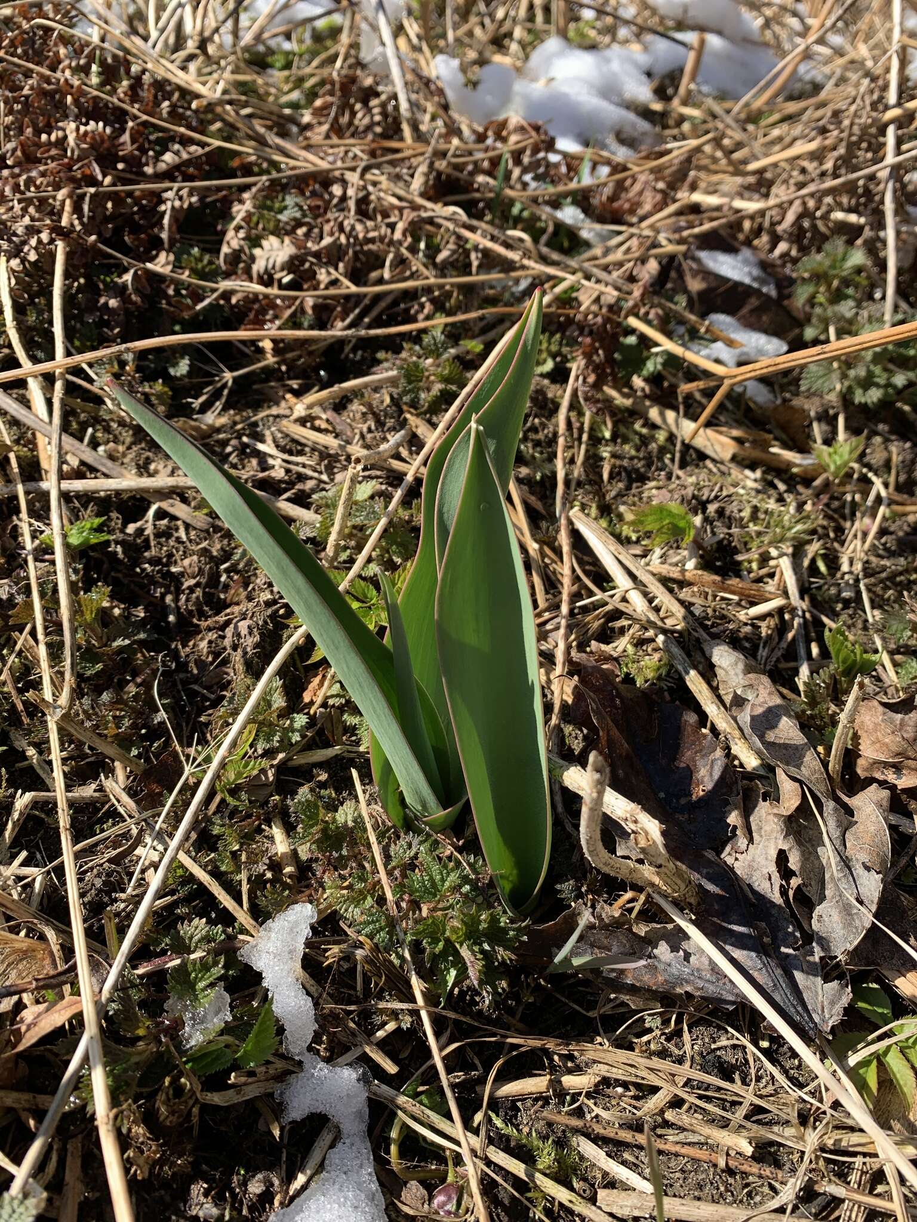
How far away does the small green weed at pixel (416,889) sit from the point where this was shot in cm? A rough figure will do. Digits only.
25

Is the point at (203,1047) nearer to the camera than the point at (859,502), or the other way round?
point at (203,1047)

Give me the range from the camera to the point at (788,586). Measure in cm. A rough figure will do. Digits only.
34

